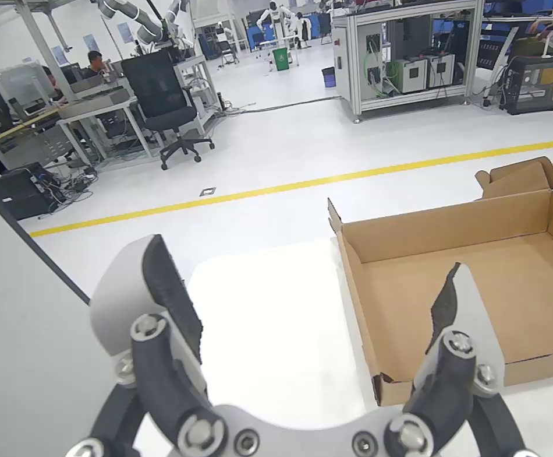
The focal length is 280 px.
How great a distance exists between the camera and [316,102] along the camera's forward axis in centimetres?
368.1

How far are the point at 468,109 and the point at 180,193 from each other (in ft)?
9.363

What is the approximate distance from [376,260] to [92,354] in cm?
54.9

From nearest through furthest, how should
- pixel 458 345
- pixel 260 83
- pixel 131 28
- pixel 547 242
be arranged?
pixel 458 345
pixel 547 242
pixel 131 28
pixel 260 83

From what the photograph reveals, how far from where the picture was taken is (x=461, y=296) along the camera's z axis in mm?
90

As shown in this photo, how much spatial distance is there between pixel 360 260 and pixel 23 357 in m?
0.530

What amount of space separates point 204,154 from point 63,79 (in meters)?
2.291

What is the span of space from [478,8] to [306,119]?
1890mm

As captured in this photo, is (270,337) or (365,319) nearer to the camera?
(365,319)

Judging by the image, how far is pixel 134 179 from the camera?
303.7cm

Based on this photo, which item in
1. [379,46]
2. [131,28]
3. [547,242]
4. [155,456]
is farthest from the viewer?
[131,28]

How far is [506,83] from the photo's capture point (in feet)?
7.883

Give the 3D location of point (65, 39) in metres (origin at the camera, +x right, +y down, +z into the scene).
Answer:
(-2.869, -2.565, 3.967)

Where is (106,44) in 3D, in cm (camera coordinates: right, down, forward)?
(-226.5, -244.8, 391.4)

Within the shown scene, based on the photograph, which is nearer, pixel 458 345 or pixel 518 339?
pixel 458 345

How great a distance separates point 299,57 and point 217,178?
15.415 feet

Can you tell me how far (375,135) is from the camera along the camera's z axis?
252.6 cm

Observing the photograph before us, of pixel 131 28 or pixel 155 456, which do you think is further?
pixel 131 28

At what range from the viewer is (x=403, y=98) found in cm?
276.9

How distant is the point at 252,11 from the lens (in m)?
6.052

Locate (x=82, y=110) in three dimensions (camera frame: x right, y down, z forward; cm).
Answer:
(-214.8, -130.7, 328.2)

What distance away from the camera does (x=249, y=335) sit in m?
0.363

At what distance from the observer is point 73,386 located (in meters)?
0.475
